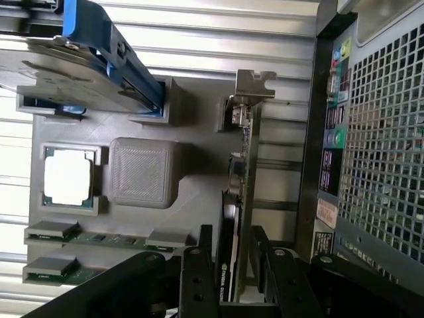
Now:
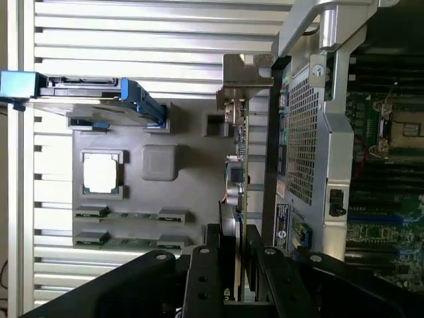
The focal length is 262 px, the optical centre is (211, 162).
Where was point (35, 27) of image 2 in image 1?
out of view
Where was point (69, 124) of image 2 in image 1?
[22, 105]
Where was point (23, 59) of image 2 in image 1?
out of view
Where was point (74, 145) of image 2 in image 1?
[34, 136]
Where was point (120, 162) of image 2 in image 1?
[97, 163]
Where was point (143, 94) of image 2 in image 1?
[120, 44]
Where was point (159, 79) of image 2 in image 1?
[157, 49]
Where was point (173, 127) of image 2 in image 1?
[173, 116]
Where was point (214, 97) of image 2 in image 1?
[232, 78]
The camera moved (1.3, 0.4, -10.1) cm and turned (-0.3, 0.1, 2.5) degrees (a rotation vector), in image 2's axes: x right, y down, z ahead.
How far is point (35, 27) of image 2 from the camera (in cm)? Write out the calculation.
Same point in image 1: out of view, so can't triangulate
Estimated depth ≈ 35.1 cm
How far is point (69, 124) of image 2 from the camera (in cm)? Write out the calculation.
Same point in image 1: (22, 105)
Lens distortion: small
With the camera's turn undone = (22, 105) rotated by (0.3, -0.1, -2.5) degrees = (19, 112)
Parallax in x = 19 − 69 = -50 px
Pixels from centre = 19 − 211 = -192 px
Depth = (focal length × move right − pixels from centre × move ahead) ÷ parallax = (262 × 1.3 − (-192) × (-10.1)) ÷ (-50) = (340.6 − 1939.2) ÷ (-50) = -1598.6 ÷ (-50) = 32.0 cm
